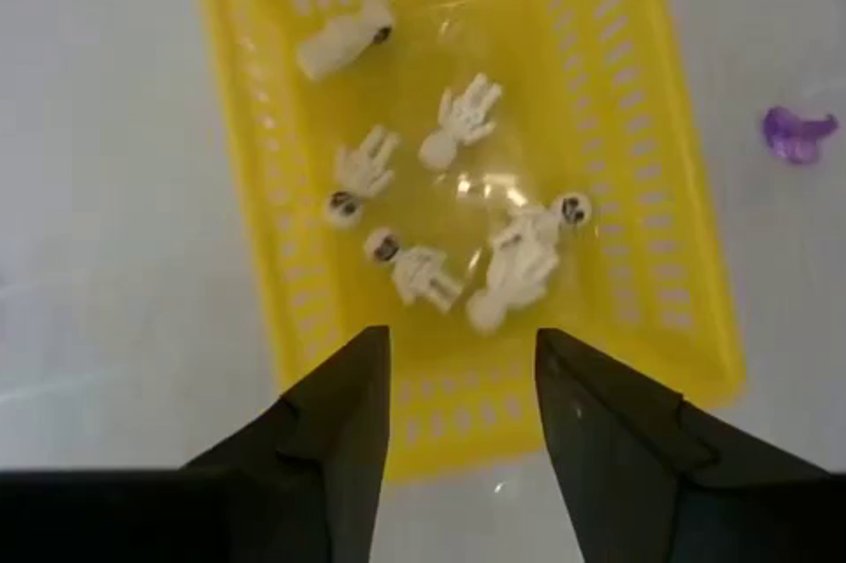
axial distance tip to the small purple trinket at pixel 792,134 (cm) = 10.5
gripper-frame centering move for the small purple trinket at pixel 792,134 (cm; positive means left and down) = [-12.3, -2.7]
